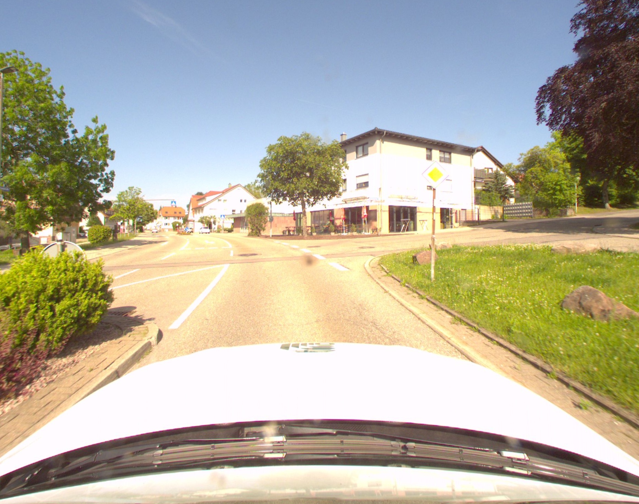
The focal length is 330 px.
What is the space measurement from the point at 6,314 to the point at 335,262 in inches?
370

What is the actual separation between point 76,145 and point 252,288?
21.0 meters

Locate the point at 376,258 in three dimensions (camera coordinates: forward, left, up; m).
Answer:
(12.75, -2.08, -0.19)

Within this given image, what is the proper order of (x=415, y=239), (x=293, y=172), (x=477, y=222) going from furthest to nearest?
(x=477, y=222), (x=293, y=172), (x=415, y=239)

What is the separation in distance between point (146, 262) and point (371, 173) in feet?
69.4

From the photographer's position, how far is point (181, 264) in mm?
12688

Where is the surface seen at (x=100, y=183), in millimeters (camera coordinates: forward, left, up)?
(21409, 14874, 4576)

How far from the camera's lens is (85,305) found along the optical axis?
141 inches

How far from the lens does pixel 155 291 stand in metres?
7.60

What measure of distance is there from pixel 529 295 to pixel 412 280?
2.24 meters

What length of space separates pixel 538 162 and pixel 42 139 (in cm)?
4345

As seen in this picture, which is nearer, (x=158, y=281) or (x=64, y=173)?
(x=158, y=281)

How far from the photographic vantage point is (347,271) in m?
9.99

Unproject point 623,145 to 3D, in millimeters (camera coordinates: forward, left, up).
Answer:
(14885, -13236, 4662)

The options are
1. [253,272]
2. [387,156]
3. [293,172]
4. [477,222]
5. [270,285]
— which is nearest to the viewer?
[270,285]

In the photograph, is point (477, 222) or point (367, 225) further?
point (477, 222)

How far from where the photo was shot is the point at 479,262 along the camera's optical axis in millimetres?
8772

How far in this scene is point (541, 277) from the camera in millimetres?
6609

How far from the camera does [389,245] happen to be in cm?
1766

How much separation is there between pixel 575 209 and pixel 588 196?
4.51 m

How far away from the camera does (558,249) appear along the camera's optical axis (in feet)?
30.2

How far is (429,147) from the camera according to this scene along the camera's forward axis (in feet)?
105

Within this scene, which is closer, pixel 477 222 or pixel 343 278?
pixel 343 278
